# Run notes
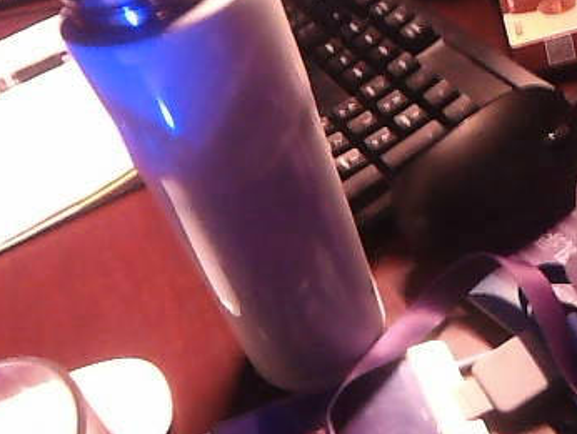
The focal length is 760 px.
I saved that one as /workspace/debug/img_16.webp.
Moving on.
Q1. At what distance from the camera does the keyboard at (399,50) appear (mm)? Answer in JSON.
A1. {"result_mm": 435}

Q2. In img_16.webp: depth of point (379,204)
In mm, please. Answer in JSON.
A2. {"result_mm": 370}

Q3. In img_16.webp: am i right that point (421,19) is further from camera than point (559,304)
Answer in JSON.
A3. {"result": true}

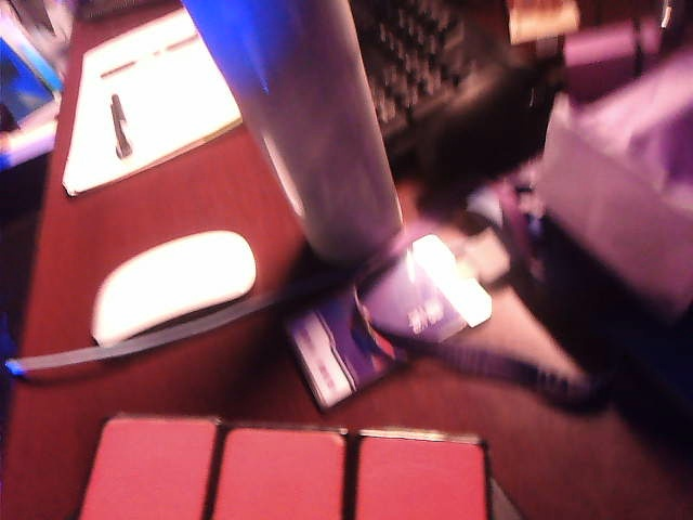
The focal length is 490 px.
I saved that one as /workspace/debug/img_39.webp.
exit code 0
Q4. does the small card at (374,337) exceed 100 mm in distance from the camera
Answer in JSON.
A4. {"result": true}

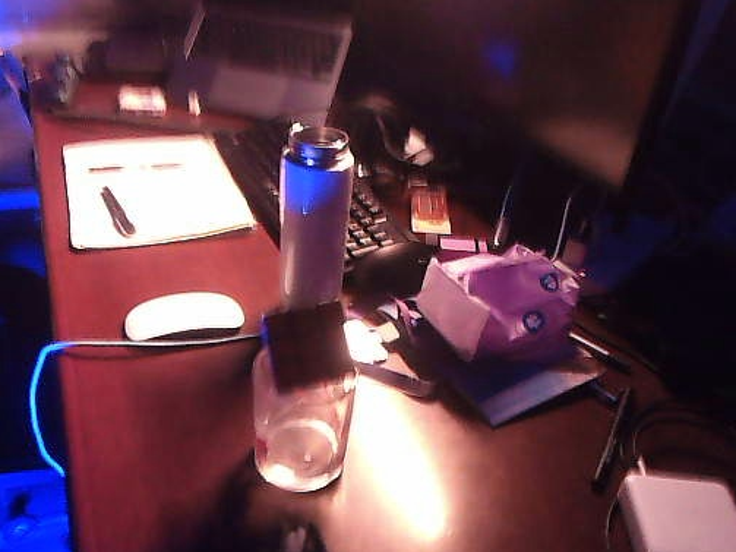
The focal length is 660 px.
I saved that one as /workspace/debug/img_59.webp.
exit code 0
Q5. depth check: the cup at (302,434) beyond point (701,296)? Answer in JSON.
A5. {"result": false}

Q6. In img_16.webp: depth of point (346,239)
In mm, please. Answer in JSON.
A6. {"result_mm": 292}

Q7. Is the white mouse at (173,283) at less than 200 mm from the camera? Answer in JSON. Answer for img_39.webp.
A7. {"result": false}

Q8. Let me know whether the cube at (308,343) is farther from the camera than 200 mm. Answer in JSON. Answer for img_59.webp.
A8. {"result": true}

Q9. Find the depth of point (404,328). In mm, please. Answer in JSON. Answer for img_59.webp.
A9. {"result_mm": 681}

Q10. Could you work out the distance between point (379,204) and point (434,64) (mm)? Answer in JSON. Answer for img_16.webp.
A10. {"result_mm": 95}

